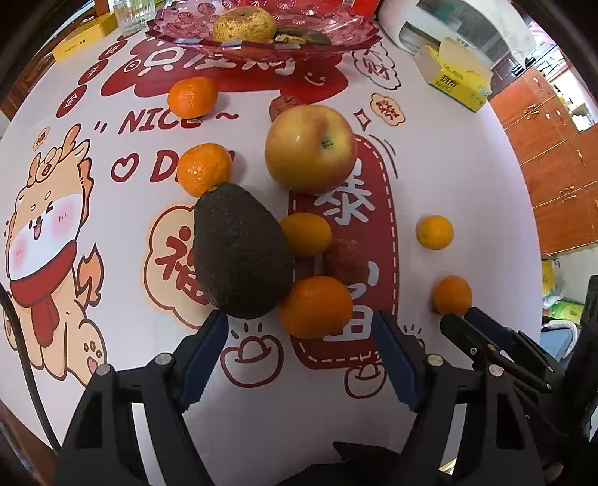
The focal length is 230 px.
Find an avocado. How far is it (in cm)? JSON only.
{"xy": [242, 250], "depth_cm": 10.8}
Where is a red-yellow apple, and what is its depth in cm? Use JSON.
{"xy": [310, 154], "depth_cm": 12.9}
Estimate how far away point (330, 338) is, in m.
0.161
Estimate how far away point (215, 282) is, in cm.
10.9
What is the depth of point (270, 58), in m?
0.152
